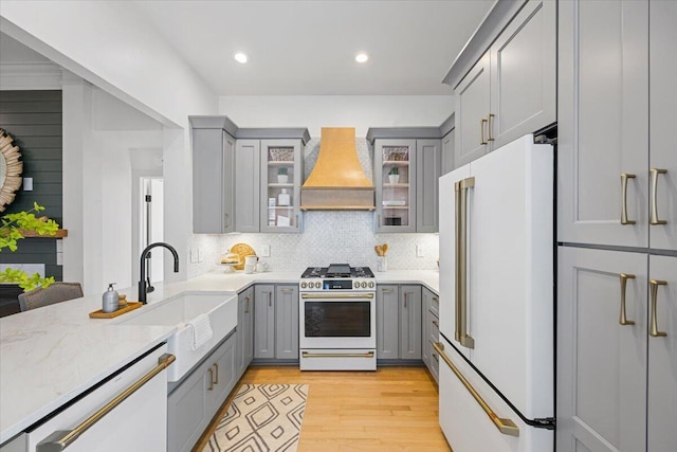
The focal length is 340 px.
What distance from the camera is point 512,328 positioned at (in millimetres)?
1299

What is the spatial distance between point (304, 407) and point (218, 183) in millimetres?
2182

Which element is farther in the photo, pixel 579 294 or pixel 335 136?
pixel 335 136

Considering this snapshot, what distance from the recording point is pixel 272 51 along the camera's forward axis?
2943 mm

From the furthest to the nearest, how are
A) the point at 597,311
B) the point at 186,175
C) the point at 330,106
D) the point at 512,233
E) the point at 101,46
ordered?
the point at 330,106 → the point at 186,175 → the point at 101,46 → the point at 512,233 → the point at 597,311

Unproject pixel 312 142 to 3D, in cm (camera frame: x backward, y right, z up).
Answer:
(-400, -30, 98)

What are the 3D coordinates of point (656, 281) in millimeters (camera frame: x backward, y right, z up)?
(-807, 753, -130)

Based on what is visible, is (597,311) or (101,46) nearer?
(597,311)

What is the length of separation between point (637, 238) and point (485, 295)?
72 cm

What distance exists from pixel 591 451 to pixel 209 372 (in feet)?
6.60

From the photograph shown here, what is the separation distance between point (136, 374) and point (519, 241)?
1565 millimetres

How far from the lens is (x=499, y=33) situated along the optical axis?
1.58 m

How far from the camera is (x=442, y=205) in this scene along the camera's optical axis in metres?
2.11

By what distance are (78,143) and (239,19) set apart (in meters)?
2.10

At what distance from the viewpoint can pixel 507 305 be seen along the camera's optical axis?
134cm

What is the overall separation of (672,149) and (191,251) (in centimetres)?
340

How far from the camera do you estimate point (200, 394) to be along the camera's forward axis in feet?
6.79

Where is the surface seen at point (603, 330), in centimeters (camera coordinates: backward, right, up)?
(-97, 76, -30)

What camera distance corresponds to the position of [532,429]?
4.00 feet

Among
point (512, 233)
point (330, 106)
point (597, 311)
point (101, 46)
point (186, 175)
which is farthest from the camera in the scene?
point (330, 106)

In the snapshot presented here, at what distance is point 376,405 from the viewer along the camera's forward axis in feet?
8.88

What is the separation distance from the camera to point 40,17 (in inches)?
61.6
